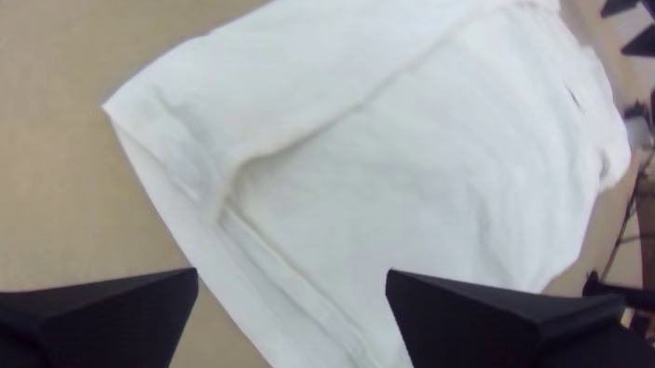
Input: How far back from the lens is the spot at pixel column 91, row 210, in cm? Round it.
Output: about 19 cm
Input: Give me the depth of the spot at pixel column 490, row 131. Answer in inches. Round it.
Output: about 11 in
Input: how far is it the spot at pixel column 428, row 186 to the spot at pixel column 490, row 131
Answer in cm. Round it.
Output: about 10 cm
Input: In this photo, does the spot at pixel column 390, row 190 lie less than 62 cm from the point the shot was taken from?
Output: yes
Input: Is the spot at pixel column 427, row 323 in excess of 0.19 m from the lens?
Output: no
